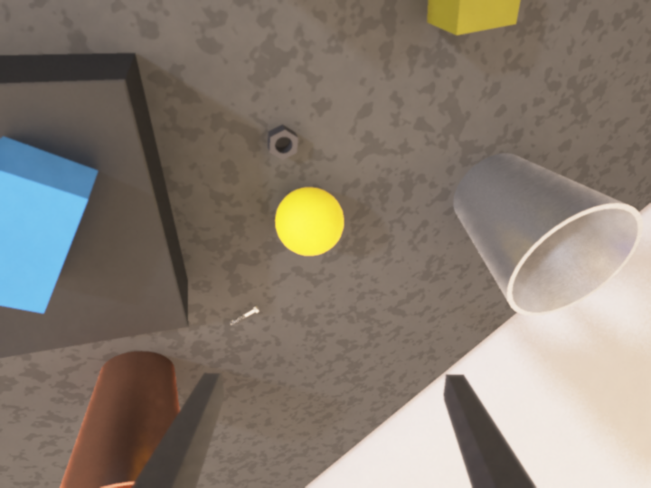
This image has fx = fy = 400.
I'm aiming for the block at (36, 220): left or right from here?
left
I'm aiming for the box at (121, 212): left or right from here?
left
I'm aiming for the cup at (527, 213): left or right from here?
right
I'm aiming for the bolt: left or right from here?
left
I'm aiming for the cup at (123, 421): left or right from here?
left
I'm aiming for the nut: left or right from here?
left
